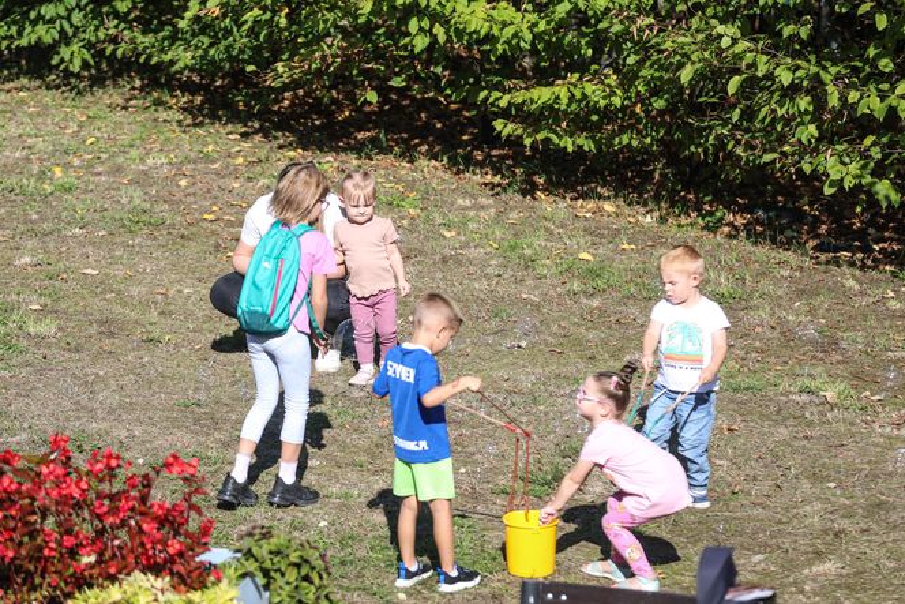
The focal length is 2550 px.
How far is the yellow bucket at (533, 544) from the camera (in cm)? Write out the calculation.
Opposite edges: (530, 509), (530, 578)
True size ≈ 32.3 cm
Size in the image = 578 - 509 = 69 px
Distance = focal length · true size / size in the image = 2550 · 32.3 / 69 = 1193.7 cm
